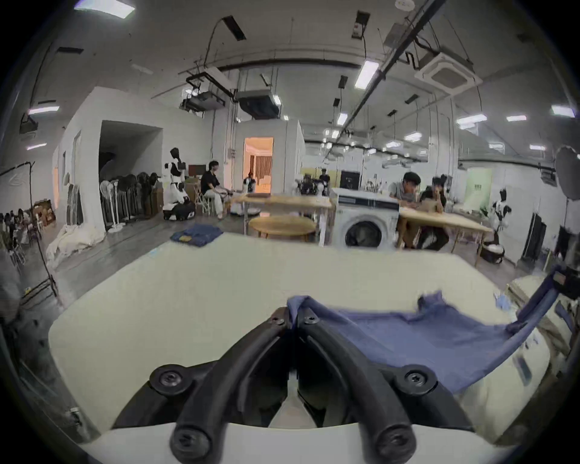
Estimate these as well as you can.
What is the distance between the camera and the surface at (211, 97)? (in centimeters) 375.9
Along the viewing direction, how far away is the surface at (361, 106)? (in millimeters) 4426
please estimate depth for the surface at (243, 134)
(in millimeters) 5689
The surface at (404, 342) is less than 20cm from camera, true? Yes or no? no
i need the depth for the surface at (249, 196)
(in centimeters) 167.2
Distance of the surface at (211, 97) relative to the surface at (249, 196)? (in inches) 183.8
